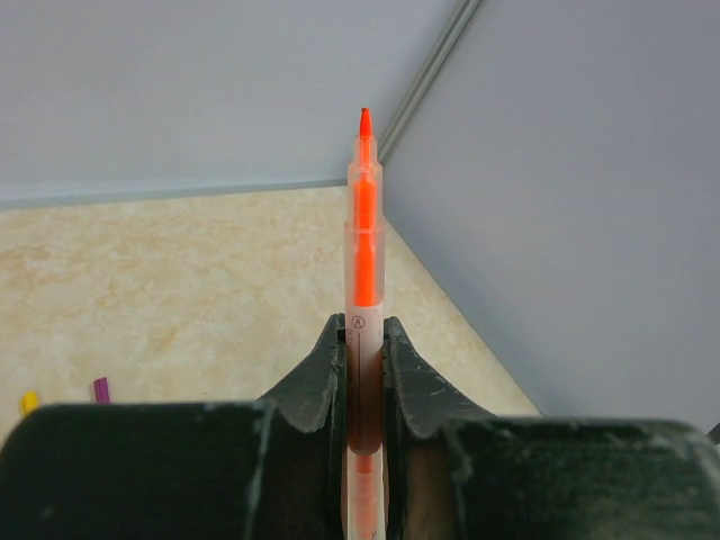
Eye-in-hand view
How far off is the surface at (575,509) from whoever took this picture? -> ~3.0 cm
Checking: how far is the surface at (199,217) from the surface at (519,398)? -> ~64.5 cm
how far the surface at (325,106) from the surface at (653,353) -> ~70.5 cm
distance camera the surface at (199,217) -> ~73.0 cm
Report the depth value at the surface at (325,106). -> ~82.1 cm
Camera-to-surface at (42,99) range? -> ~53.6 cm
